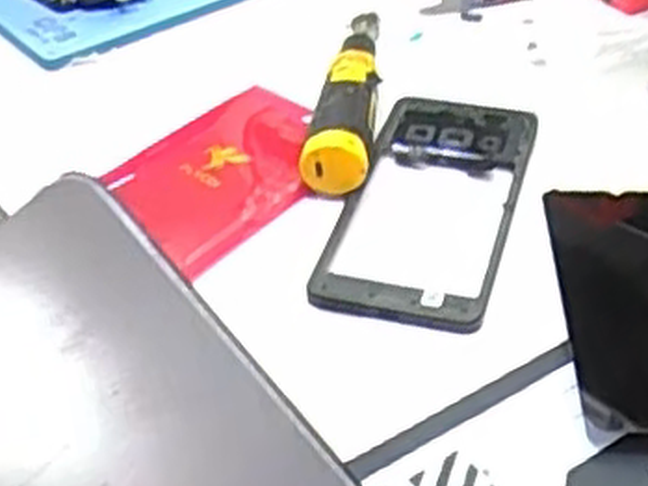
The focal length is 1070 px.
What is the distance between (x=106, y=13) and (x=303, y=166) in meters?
0.22

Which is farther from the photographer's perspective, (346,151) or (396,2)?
(396,2)

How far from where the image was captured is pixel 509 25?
63.2 centimetres

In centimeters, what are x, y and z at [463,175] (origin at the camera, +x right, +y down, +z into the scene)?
(6.8, -3.3, 52.1)

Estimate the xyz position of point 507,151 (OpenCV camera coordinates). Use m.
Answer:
(0.090, -0.045, 0.525)

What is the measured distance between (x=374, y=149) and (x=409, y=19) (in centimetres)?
15.2

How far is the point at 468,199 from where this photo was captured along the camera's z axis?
516 millimetres

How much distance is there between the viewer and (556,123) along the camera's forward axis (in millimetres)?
546

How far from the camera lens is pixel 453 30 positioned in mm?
640

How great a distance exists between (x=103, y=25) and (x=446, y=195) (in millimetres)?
257

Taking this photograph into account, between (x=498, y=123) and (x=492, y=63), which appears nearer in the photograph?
(x=498, y=123)

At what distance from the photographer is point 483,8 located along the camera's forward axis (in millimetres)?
656

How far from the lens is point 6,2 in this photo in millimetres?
691

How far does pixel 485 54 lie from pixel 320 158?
0.16 m

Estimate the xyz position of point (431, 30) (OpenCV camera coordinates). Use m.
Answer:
(0.065, -0.128, 0.644)

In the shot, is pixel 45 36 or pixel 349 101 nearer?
pixel 349 101

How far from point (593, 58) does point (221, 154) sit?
0.671 feet

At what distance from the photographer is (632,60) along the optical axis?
55.8cm

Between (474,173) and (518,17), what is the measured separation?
0.16 meters

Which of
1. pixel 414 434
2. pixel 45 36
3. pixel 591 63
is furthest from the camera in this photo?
pixel 45 36

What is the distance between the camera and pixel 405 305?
44.1 cm

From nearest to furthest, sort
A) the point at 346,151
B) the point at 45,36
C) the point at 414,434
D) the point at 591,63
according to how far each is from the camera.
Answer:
1. the point at 414,434
2. the point at 346,151
3. the point at 591,63
4. the point at 45,36

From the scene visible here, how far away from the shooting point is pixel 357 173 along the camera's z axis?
0.50 metres
